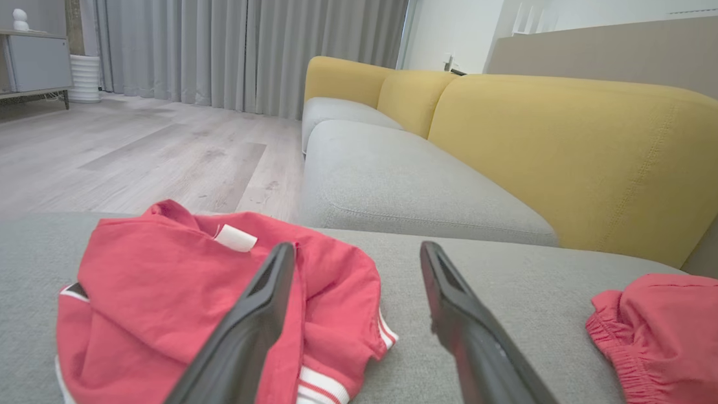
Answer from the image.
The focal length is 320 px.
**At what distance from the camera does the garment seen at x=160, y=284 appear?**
approx. 7.2 inches

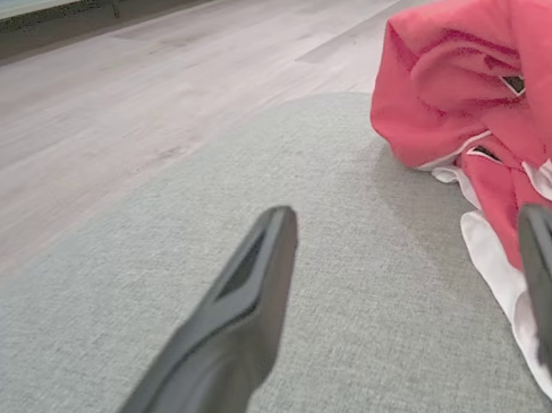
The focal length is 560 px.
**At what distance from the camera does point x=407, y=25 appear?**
approx. 11.0 inches

